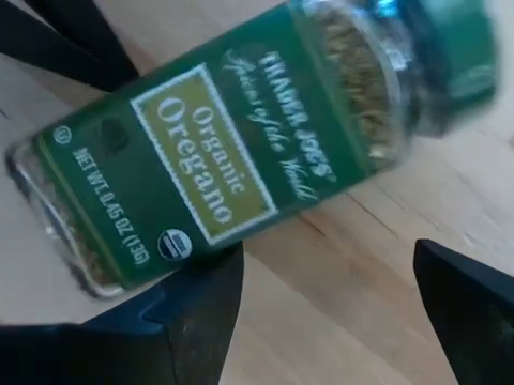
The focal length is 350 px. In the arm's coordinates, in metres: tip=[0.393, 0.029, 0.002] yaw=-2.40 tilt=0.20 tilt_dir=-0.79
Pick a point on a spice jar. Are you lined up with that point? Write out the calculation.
Spice jar: pixel (284, 111)
Where the gripper would land: (329, 240)
Offset right in the picture ≈ -0.013 m
Offset up in the picture ≈ 0.040 m
Picture right, in the arm's axes = (cos(yaw), sin(yaw)) = (cos(-2.40), sin(-2.40)) = (-0.737, -0.675)
Picture up, in the arm's axes = (-sin(yaw), cos(yaw)) = (0.675, -0.737)
Move = offset right × picture right + offset up × picture up = -0.013 × (-0.737, -0.675) + 0.040 × (0.675, -0.737) = (0.037, -0.021) m
New position = tip + move = (0.393, 0.029) + (0.037, -0.021) = (0.430, 0.008) m
Distance to move = √(0.037² + (-0.021)²) = 0.043 m
Lined up (within 0.02 m)? 0.043 ≥ 0.02, so no
